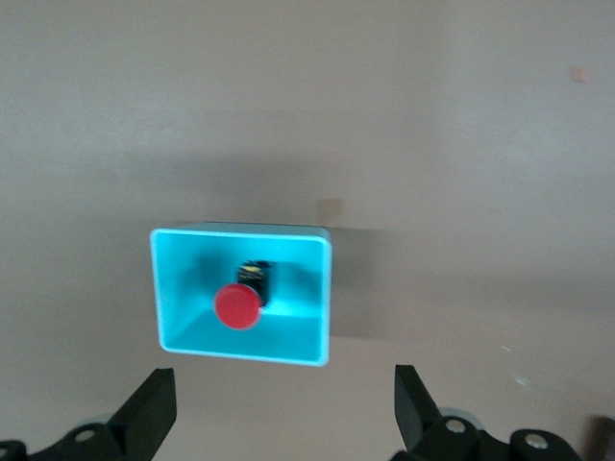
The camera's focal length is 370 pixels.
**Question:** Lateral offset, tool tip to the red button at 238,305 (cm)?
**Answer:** left: 4.6 centimetres

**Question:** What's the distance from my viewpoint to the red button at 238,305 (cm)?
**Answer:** about 29.2 centimetres

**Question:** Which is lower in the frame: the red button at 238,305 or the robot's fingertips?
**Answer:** the robot's fingertips

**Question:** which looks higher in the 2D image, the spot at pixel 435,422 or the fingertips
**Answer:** the fingertips

